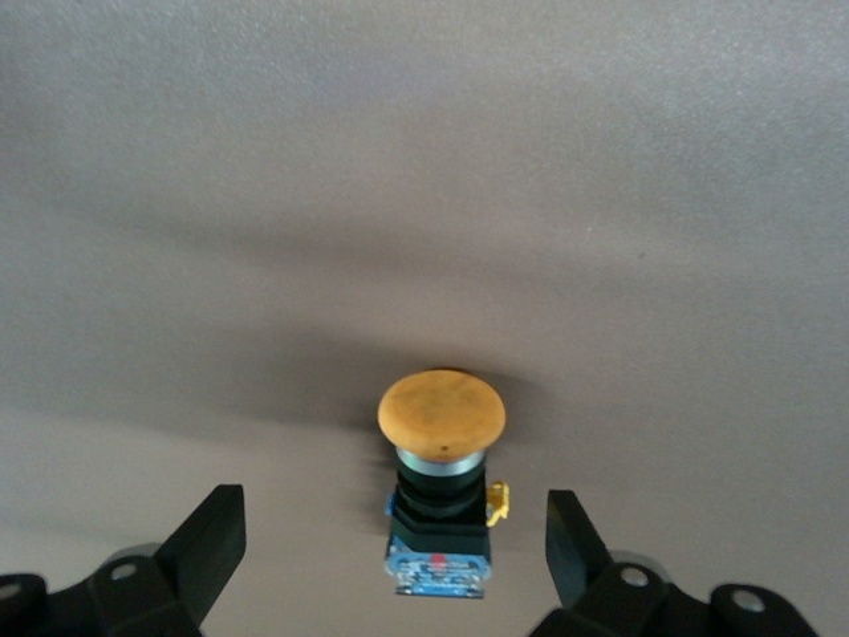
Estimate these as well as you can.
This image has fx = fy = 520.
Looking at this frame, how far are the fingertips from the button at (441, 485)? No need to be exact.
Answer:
Roughly 2cm.
